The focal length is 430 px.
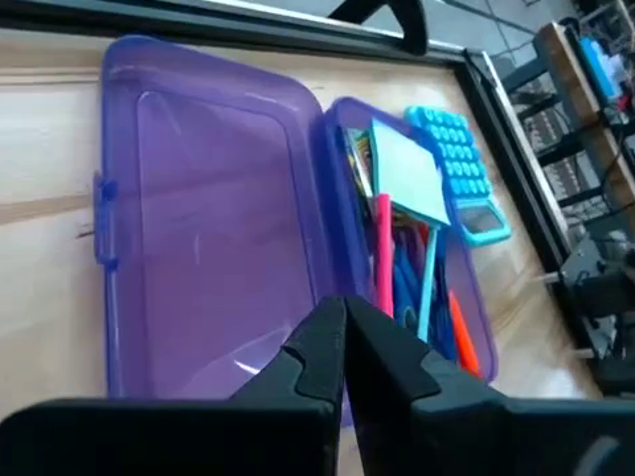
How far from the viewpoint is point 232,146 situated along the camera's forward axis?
0.919 feet

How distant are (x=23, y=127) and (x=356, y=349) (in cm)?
19.9

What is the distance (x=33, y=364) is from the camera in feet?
0.561

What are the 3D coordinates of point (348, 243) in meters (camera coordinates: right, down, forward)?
(0.021, 0.004, 0.294)

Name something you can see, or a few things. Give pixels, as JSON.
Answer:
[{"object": "light-blue notepad", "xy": [404, 167]}]

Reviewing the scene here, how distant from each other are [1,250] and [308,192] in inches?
7.60

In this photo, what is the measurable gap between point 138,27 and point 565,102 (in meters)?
1.530

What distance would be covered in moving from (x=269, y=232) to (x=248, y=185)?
1.31 inches

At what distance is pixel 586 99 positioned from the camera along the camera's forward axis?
54.44 inches

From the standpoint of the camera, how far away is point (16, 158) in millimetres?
192

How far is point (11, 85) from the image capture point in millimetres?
200

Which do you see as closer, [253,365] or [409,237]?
[253,365]

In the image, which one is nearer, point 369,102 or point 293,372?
point 293,372

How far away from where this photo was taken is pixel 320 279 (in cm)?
29.2

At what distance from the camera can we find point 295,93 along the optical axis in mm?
342

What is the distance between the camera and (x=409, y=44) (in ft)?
1.552

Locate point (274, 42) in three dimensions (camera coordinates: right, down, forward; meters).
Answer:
(-0.034, -0.155, 0.340)

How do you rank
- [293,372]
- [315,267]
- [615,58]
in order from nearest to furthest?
[293,372]
[315,267]
[615,58]
